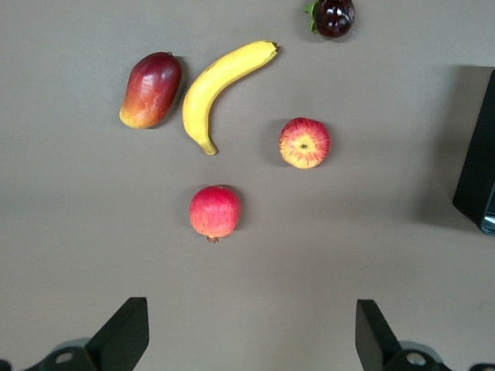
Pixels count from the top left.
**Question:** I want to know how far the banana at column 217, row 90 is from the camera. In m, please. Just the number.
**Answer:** 0.511

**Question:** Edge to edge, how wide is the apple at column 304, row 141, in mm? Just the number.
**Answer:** 72

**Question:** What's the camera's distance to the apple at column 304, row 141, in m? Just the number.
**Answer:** 0.493

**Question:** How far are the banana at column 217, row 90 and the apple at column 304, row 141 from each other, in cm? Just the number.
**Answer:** 14.6

